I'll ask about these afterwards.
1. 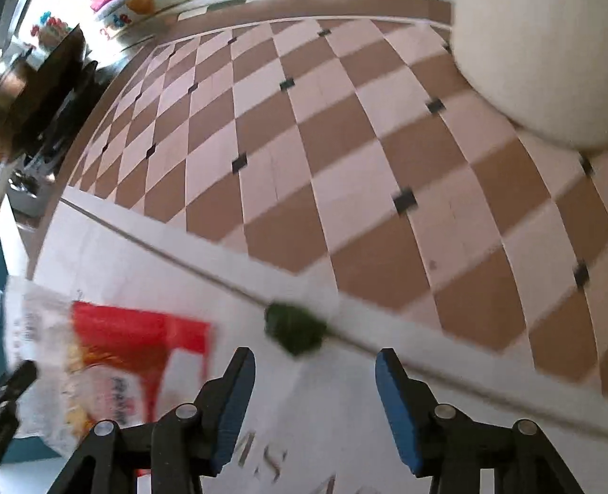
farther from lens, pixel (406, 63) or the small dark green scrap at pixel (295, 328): pixel (406, 63)
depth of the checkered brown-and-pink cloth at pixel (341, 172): 17 cm
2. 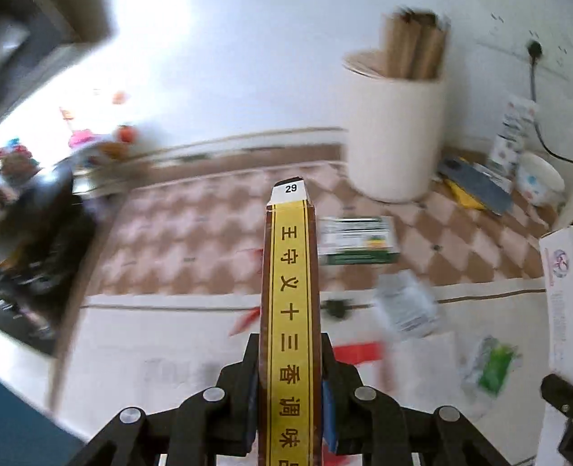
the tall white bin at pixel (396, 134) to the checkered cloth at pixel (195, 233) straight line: 34 cm
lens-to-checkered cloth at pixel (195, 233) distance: 44 cm
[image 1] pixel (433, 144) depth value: 16 cm
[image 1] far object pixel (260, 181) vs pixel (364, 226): pixel (260, 181)
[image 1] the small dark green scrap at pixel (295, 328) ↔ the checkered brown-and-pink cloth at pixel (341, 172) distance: 9 cm
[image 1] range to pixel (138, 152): 25 cm
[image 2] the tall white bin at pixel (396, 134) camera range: 35 cm
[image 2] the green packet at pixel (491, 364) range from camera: 22 cm
